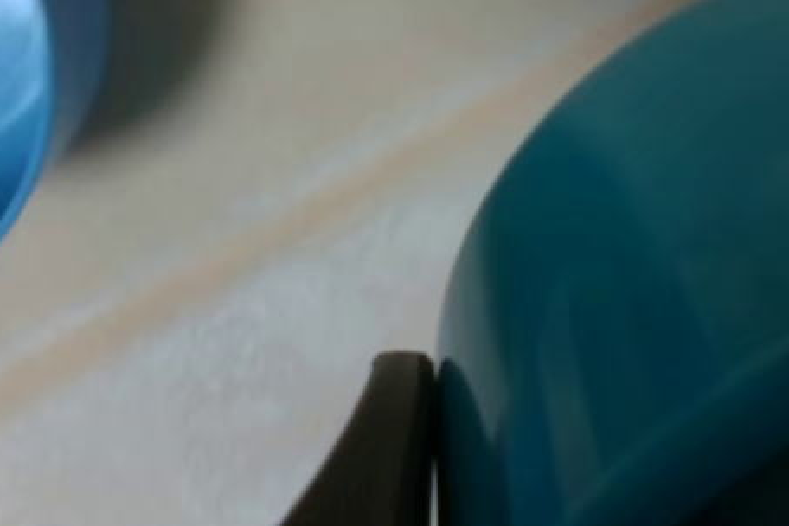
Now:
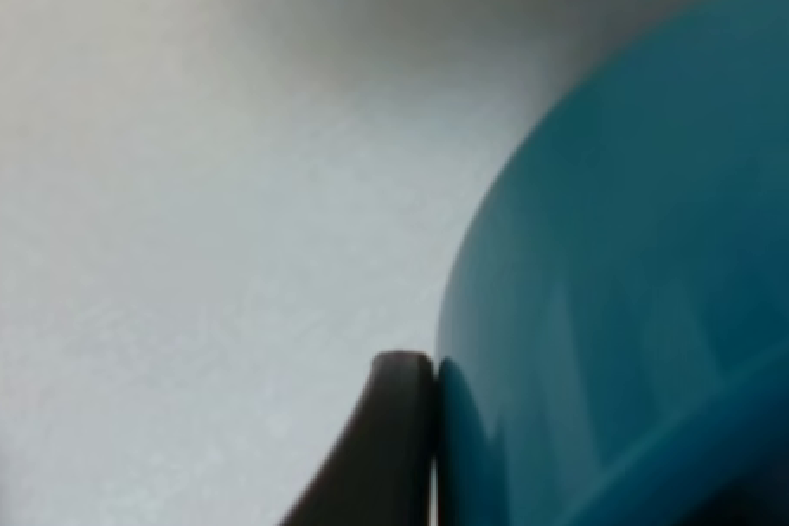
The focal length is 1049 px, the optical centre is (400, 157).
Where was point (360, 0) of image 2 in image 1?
out of view
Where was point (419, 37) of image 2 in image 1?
out of view
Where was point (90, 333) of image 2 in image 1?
out of view
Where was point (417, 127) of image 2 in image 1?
out of view
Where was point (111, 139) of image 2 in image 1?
out of view
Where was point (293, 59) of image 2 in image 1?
out of view
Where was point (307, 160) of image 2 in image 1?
out of view
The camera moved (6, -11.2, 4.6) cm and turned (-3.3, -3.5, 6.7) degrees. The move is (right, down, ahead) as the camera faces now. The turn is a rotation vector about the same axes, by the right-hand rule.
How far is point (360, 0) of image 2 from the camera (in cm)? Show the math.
Match in image 1: out of view, so can't triangulate
Estimated depth ≈ 15.5 cm
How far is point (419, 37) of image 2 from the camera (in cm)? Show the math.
Match in image 1: out of view, so can't triangulate
Estimated depth ≈ 15.6 cm
